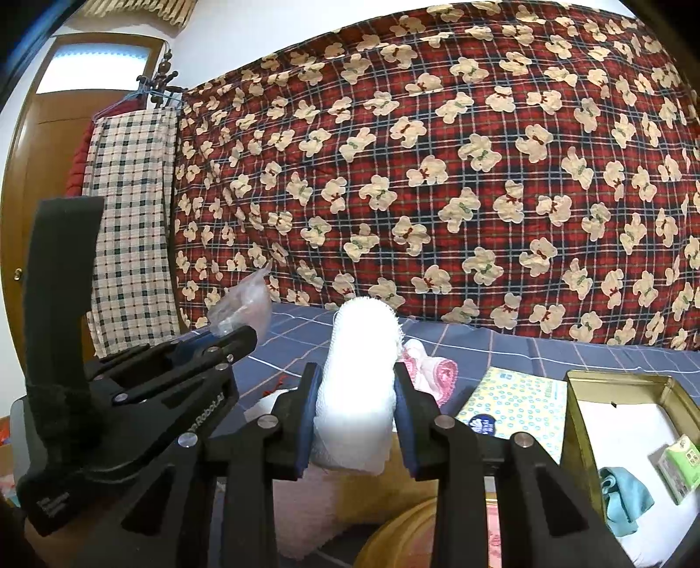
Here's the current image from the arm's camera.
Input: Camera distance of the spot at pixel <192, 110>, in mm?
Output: 673 mm
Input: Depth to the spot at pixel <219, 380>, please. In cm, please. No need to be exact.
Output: 10 cm
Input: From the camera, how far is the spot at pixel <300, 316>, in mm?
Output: 576 mm
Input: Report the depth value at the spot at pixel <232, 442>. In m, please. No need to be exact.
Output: 0.07 m
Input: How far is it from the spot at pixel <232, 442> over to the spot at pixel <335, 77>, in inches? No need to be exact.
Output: 26 in
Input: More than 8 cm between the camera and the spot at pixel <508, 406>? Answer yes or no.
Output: yes
